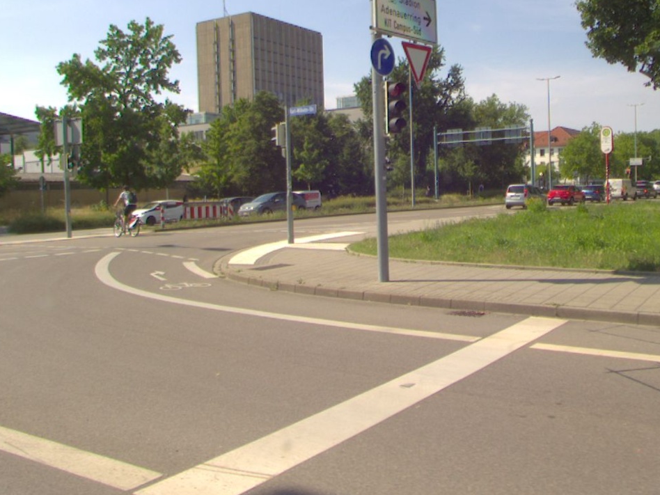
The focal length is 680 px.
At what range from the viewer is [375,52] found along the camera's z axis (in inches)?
425

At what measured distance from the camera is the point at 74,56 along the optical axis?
1998 inches

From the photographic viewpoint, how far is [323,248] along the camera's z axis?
55.0 ft

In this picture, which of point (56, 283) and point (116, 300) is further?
point (56, 283)

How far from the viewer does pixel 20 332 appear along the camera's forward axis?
8.47 m

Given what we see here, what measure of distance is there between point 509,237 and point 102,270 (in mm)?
9214

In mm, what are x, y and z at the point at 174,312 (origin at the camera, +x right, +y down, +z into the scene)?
(-2094, 842, 9600)

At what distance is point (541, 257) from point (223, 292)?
19.3 feet

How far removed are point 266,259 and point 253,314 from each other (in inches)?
240

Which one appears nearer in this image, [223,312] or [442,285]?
[223,312]

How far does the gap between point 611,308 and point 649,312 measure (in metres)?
0.49

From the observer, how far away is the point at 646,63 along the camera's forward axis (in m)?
23.7

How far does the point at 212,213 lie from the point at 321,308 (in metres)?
23.0

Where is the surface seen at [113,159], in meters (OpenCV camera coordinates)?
(-15.23, -6.04, 49.65)

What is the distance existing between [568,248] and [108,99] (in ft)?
155

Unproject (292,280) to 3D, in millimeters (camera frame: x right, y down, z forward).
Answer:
(-619, 532, 11998)

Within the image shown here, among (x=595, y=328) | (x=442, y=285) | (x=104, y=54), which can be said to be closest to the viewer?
(x=595, y=328)

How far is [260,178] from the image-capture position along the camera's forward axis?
223 feet

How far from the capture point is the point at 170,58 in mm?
54812

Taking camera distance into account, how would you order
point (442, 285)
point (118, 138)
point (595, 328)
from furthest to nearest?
1. point (118, 138)
2. point (442, 285)
3. point (595, 328)

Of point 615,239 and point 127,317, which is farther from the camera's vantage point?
point 615,239

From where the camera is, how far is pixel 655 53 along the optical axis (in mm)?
22961

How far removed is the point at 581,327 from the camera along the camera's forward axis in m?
7.91
